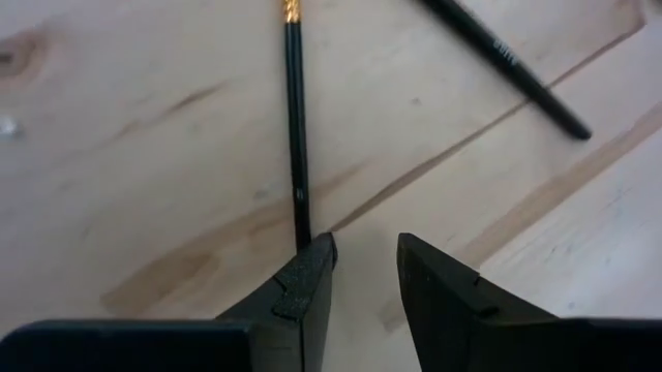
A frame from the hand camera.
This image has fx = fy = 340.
The range from the camera to point [131, 191] is 7.9 centimeters.
Of the two, point [307, 312] and point [635, 94], the farther is point [635, 94].
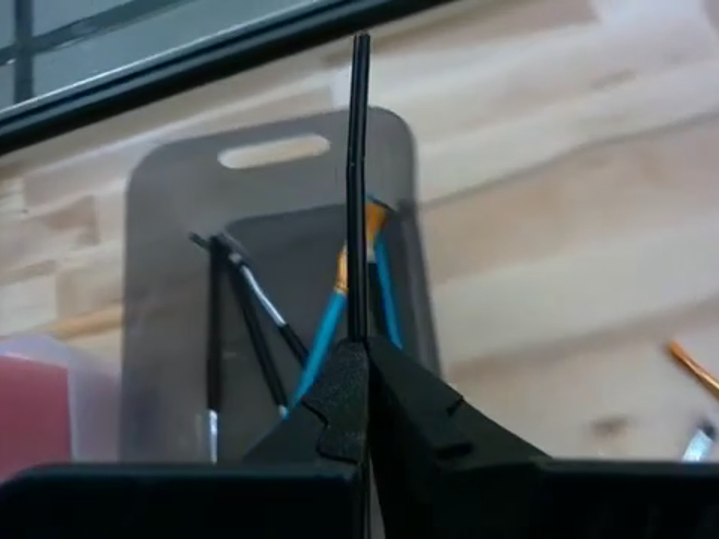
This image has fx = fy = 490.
The range from the camera to point [279, 268] is 29.1 centimeters.
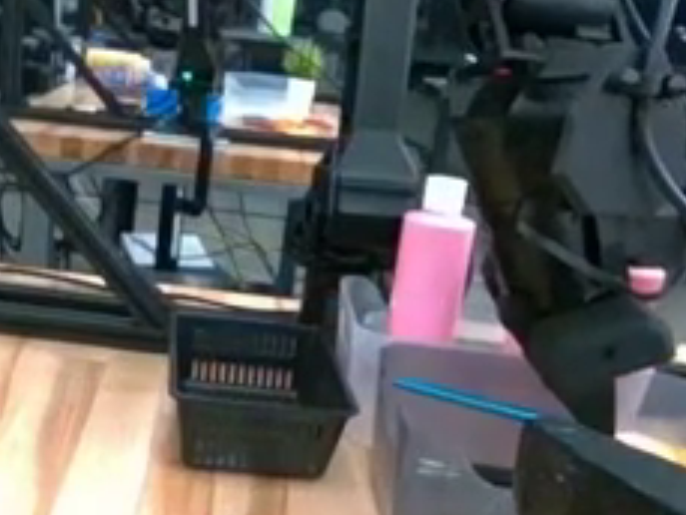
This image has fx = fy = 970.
The range from the camera to point [480, 330] is 72.2 centimeters.
